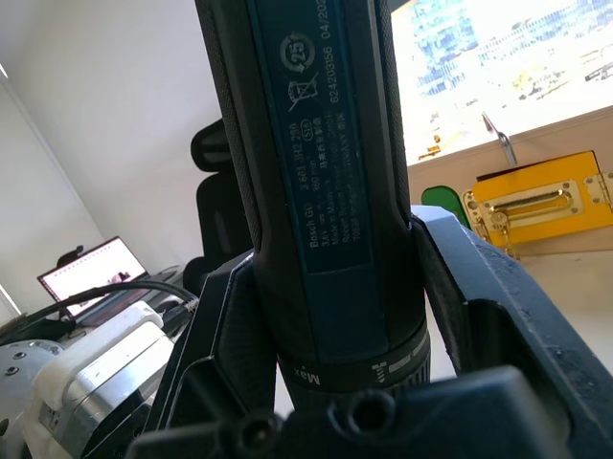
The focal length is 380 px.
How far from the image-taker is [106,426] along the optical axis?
0.124 metres

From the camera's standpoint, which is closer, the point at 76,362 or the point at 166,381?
the point at 166,381

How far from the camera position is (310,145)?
0.203 ft

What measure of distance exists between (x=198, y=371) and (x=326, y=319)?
0.025 meters

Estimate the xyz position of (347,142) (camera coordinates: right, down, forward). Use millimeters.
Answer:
(7, -14, 62)

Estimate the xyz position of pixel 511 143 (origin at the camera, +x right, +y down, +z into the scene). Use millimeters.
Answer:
(173, -70, 312)

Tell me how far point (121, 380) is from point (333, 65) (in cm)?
11.9

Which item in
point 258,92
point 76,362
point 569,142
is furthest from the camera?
point 569,142

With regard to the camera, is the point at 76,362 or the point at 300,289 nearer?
the point at 300,289

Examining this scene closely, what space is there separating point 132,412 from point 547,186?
0.334 meters

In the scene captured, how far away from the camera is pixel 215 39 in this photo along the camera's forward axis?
2.43 inches

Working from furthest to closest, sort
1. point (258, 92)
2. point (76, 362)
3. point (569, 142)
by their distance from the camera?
point (569, 142)
point (76, 362)
point (258, 92)

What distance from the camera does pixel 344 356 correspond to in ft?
0.248

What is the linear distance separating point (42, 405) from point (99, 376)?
17 mm

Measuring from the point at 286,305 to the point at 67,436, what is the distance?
0.095 m

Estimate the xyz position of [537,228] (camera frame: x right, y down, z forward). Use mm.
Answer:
(204, 1, 328)

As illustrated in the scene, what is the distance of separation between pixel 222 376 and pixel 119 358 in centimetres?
8.3

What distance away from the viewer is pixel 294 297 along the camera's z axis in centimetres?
7.2

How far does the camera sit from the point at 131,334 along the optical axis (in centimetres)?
13.4

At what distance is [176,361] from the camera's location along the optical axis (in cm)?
6.3

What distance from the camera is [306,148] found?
0.204 feet

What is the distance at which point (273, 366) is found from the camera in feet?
0.272

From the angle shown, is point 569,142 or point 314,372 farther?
point 569,142
